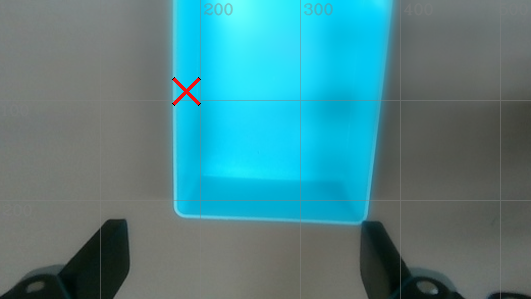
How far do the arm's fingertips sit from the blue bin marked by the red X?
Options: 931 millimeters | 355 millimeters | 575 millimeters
355 millimeters
